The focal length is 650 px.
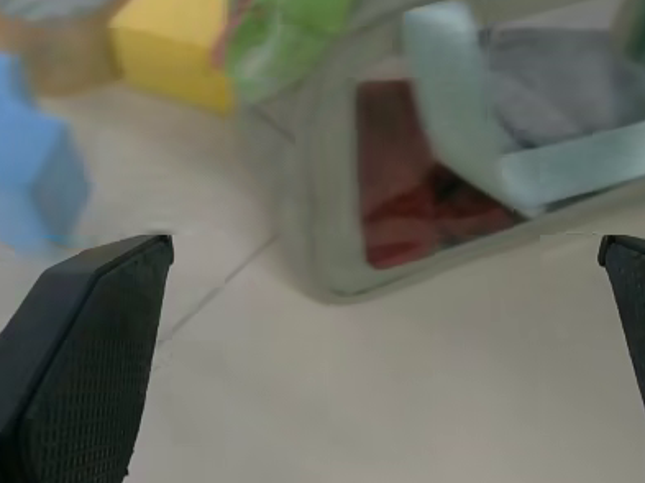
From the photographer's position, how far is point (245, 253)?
0.33m

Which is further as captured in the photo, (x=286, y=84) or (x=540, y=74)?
(x=540, y=74)

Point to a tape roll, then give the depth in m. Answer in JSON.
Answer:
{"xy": [53, 2], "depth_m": 0.421}

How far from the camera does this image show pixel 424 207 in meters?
0.30

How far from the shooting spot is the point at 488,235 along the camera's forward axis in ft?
1.06

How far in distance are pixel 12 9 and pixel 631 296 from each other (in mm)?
433

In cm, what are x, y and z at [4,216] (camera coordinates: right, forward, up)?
(-15.7, 31.9, 1.3)

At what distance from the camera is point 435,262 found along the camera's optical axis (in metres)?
0.32

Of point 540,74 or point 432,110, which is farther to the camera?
point 540,74

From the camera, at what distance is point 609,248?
0.10 m

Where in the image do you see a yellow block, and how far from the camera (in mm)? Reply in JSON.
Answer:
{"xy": [173, 20], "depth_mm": 379}

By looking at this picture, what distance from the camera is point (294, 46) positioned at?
0.21m

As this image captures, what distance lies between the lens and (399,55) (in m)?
0.23

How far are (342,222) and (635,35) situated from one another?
19.1 centimetres

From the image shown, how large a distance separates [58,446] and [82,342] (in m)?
0.01

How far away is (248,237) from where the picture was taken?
341 millimetres

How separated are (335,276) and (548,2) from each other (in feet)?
0.49

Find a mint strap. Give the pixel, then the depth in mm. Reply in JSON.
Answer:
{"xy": [576, 153], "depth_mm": 303}

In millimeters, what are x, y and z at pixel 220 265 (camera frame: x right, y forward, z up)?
(-51, 330, -12)
